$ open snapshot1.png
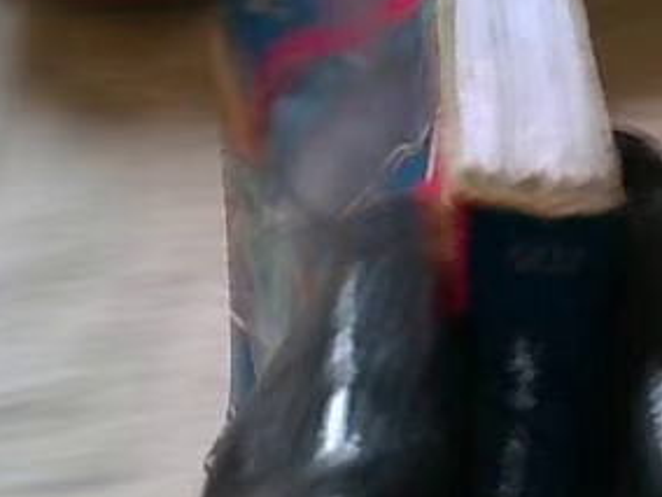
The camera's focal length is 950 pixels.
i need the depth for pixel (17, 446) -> 0.502 m
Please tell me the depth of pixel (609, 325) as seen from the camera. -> 0.069 m
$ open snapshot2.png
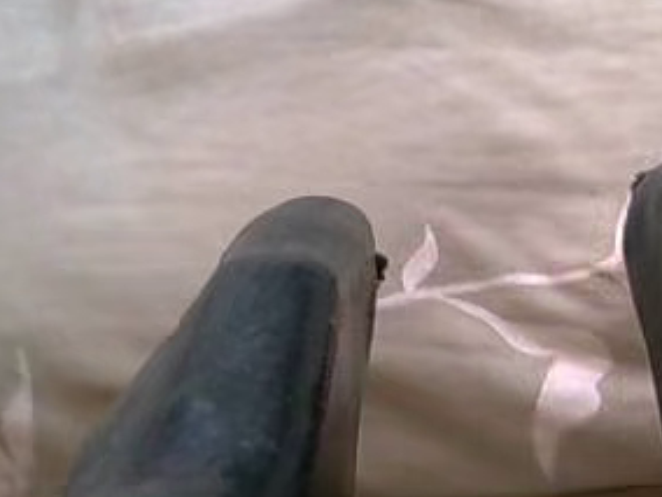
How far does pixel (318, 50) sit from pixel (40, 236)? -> 0.110 m
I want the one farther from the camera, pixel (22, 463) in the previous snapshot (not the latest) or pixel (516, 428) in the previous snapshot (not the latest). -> Pixel (22, 463) in the previous snapshot (not the latest)
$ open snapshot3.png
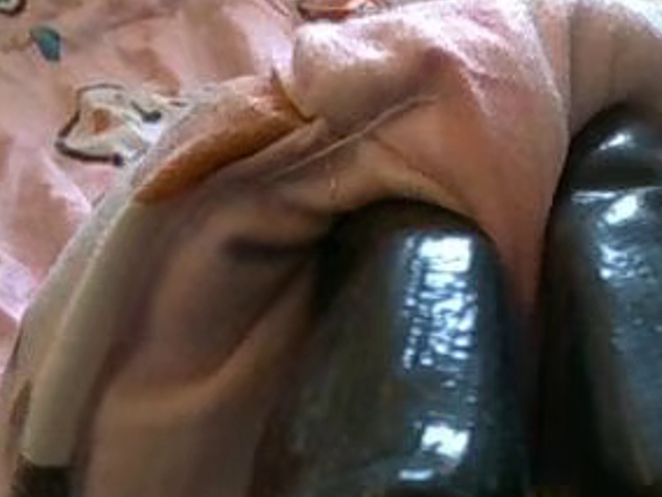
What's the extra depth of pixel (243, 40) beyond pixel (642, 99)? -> 1.024 m
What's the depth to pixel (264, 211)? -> 0.080 m
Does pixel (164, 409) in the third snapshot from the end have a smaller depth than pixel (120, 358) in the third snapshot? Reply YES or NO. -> NO
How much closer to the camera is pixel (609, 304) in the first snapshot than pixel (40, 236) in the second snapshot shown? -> 0.258 m
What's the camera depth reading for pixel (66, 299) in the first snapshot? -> 0.558 m
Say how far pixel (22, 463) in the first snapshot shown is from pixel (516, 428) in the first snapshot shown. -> 0.462 m
